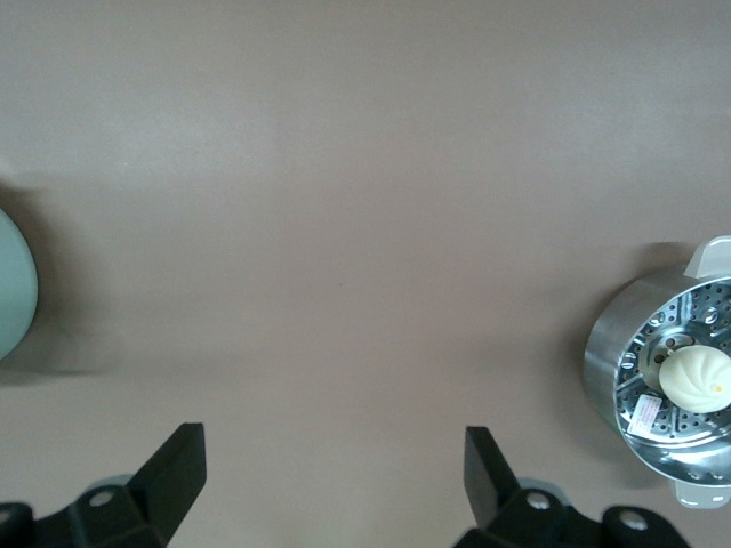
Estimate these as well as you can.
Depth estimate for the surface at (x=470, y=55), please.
That's 48.5 cm.

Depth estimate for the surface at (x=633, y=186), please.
That's 50.4 cm.

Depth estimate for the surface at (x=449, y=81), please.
That's 49.1 cm.

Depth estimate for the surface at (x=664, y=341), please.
That's 53.0 cm.

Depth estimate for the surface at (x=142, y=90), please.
That's 50.6 cm.

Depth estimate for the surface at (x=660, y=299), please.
That's 45.8 cm.

